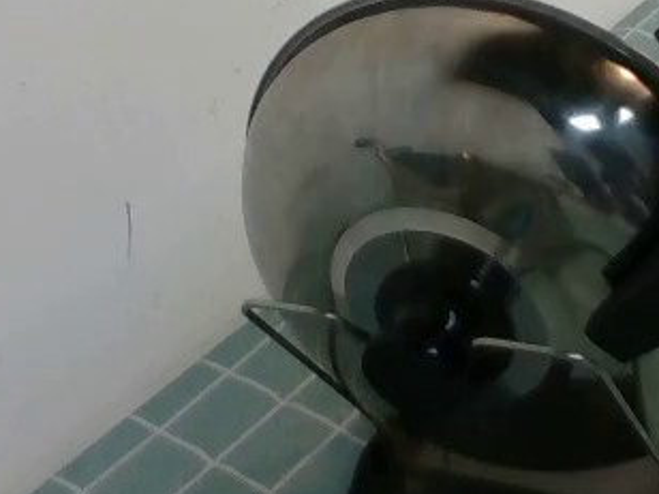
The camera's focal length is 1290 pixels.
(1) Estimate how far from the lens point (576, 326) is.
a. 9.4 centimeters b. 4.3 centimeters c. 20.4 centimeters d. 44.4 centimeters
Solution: d.
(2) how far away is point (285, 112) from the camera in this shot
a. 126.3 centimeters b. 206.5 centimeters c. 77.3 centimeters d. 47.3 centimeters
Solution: d.
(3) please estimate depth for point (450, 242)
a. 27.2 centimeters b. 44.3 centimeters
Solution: b.
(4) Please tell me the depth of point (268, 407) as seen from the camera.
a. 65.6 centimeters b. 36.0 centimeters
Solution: a.
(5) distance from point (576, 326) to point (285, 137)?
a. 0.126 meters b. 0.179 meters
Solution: a.
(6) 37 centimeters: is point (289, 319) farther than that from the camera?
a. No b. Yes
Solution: b.
